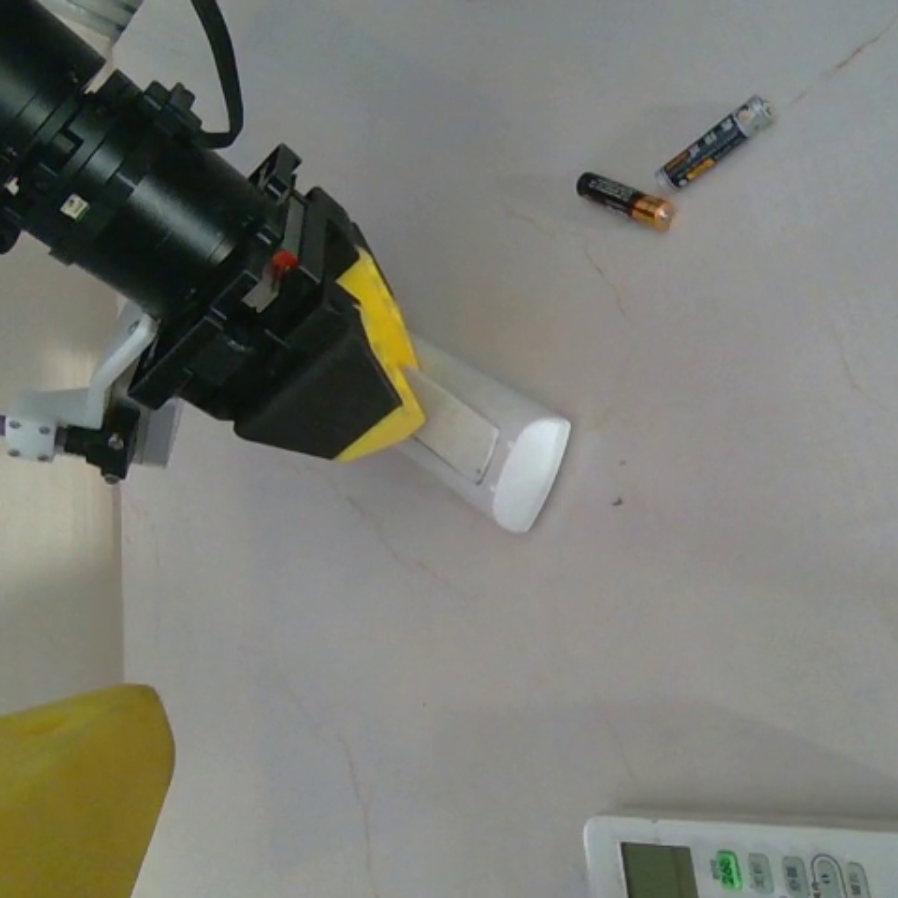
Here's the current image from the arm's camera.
In a selfie-style mirrored version of this photo, is the battery at (717, 144) on the left side?
Yes.

To keep the battery at (717, 144) in the shot while discarding one half, left or right, which half goes?
Left.

